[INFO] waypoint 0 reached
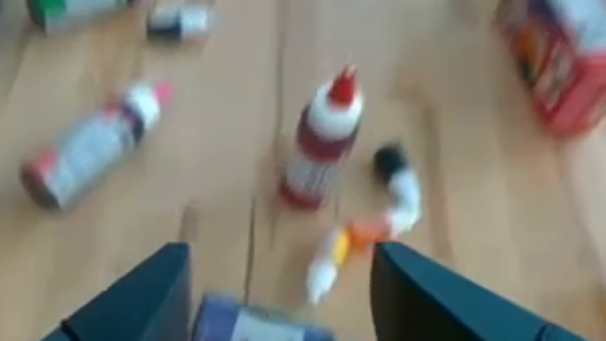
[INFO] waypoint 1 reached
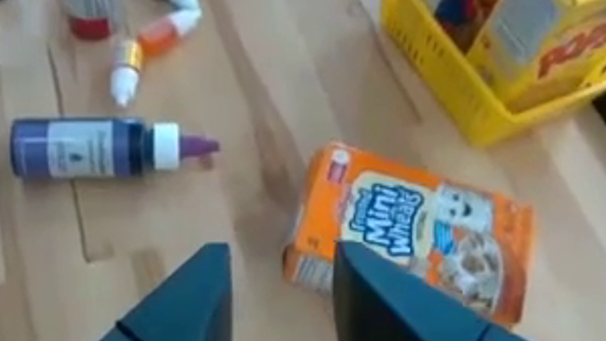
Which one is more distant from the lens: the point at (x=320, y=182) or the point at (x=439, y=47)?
the point at (x=439, y=47)
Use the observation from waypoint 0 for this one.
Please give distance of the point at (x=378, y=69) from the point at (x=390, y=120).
approximately 49 mm
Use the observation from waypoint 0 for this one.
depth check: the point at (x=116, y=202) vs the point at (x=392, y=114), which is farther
the point at (x=392, y=114)
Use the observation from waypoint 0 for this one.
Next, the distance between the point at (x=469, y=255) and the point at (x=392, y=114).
approximately 118 mm
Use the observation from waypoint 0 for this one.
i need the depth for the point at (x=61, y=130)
approximately 430 mm
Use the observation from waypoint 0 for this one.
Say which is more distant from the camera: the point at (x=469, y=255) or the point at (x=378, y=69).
the point at (x=378, y=69)
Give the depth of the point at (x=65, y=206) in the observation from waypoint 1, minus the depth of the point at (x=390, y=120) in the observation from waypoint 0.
-114 mm
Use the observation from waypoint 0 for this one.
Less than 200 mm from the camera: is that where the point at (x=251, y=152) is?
no
